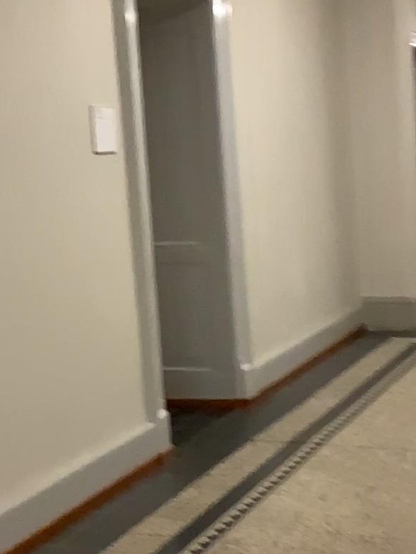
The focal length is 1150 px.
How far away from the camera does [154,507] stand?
4821 mm

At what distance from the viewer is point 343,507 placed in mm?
4630

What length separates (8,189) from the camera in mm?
4539

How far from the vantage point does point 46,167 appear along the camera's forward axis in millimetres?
4800
